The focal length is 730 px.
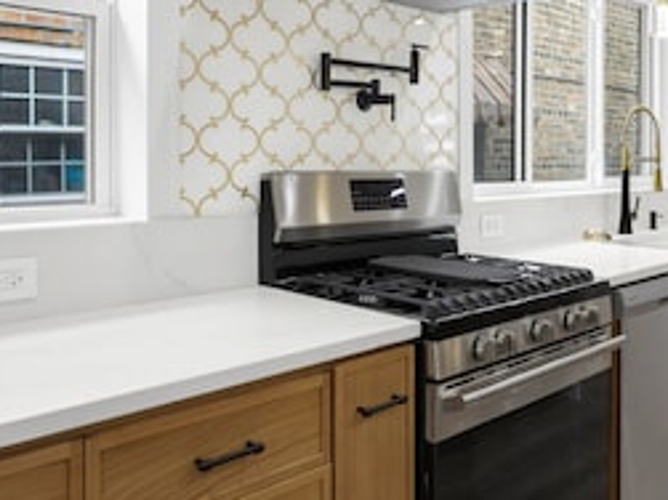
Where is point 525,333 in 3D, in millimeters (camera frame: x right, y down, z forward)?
(474, 202, 1753)

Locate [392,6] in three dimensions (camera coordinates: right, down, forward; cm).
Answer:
(20, -79, 233)

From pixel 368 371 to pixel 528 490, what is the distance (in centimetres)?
62

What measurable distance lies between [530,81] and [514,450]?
191cm

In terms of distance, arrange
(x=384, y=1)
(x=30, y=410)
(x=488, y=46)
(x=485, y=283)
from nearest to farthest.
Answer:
(x=30, y=410), (x=485, y=283), (x=384, y=1), (x=488, y=46)

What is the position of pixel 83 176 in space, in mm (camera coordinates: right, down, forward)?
(-594, -192, 1982)

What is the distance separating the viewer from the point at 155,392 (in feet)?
4.10

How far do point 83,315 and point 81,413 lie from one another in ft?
2.09

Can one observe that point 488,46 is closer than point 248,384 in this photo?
No

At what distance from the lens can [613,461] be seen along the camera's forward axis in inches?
84.8

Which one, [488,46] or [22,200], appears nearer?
[22,200]

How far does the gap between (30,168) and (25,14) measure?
0.37 m

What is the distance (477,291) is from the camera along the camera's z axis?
1.76 meters

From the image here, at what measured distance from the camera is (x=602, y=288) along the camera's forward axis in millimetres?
1979

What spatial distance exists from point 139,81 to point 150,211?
1.05 feet

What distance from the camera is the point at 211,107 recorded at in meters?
1.98

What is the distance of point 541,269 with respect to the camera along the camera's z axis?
6.64 ft

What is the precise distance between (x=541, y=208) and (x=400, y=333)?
1592 millimetres

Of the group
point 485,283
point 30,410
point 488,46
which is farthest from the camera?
point 488,46

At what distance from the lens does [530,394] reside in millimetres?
1764

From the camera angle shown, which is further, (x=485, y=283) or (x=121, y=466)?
(x=485, y=283)

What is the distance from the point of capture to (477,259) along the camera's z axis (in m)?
2.29

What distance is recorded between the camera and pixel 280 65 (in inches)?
82.5
